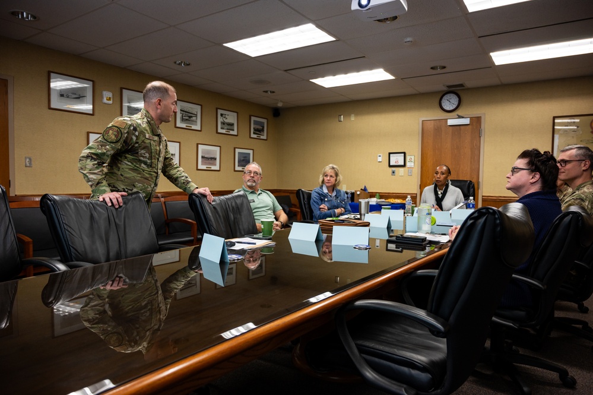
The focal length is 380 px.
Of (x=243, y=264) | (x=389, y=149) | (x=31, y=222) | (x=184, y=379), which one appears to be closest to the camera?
(x=184, y=379)

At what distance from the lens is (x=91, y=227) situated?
1.89m

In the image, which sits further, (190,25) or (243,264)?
(190,25)

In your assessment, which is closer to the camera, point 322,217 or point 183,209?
point 322,217

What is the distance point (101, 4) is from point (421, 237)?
3417mm

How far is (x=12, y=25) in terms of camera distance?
3.90 m

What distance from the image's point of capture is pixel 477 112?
6348 millimetres

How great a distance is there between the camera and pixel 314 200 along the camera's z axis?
417 cm

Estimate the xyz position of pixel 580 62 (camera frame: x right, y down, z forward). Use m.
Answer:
(3.72, -1.76, 4.91)

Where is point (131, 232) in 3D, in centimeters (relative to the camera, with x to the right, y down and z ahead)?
(-91, 19, 207)

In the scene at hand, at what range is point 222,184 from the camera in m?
7.09

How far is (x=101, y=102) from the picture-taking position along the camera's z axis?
517 centimetres

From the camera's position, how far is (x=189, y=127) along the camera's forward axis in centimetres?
637

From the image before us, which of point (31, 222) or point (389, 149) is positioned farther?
point (389, 149)

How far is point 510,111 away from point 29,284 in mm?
6724

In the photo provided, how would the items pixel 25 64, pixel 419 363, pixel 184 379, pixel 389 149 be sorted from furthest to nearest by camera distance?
pixel 389 149 > pixel 25 64 > pixel 419 363 > pixel 184 379

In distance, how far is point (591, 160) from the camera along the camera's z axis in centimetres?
290

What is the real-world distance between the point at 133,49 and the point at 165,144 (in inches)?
94.7

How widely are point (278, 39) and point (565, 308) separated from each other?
13.0 ft

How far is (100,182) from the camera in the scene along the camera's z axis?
2289 millimetres

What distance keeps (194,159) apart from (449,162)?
448 cm

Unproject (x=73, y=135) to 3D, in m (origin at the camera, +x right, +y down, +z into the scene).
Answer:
(-2.92, -0.82, 4.92)

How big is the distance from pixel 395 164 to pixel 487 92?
6.28ft
